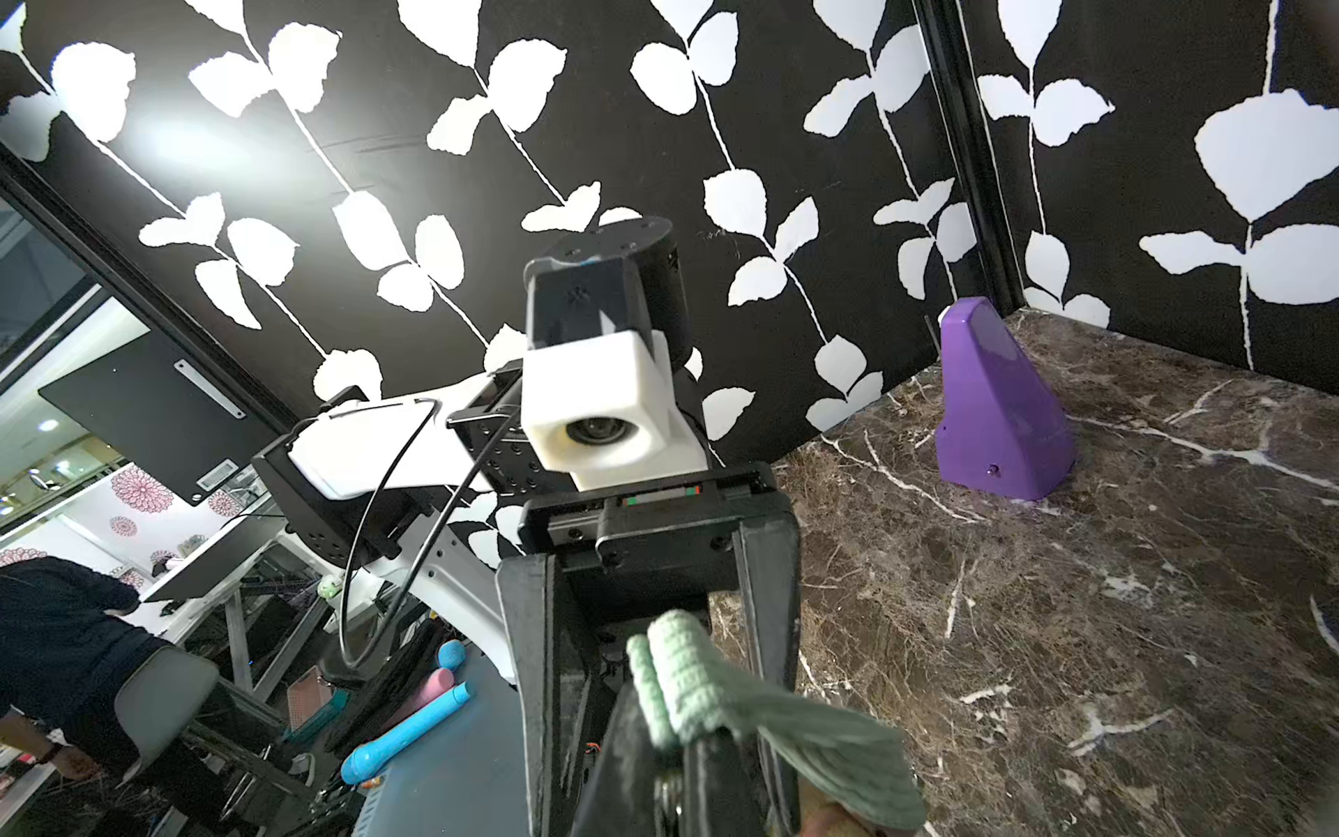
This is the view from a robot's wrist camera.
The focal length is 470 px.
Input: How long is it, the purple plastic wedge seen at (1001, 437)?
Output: 161 millimetres
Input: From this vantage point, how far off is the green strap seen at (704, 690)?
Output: 89 millimetres
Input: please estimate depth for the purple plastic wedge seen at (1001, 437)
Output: 468 millimetres
